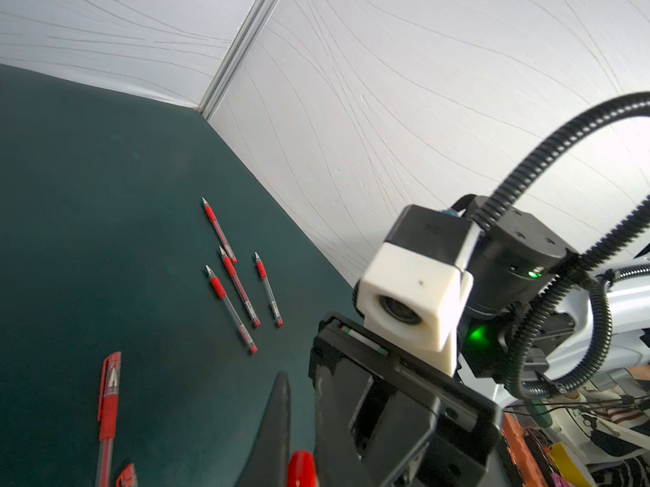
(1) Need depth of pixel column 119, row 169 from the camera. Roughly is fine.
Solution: 38 cm
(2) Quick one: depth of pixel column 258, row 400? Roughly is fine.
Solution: 32 cm
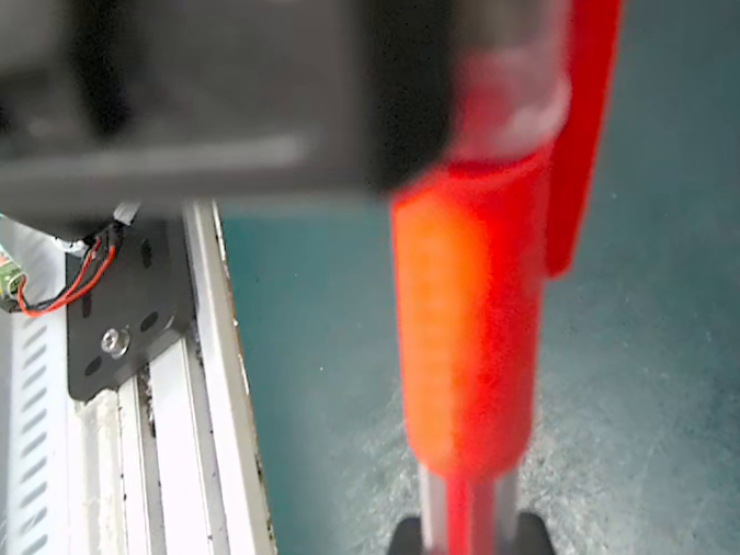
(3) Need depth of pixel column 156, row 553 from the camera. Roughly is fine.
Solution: 32 cm
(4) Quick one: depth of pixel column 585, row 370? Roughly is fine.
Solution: 24 cm
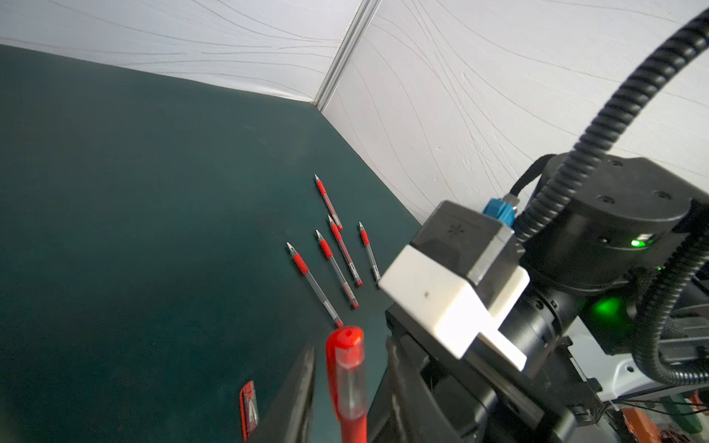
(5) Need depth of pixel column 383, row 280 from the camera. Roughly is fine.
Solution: 10 cm
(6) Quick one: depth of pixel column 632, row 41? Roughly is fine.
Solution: 43 cm
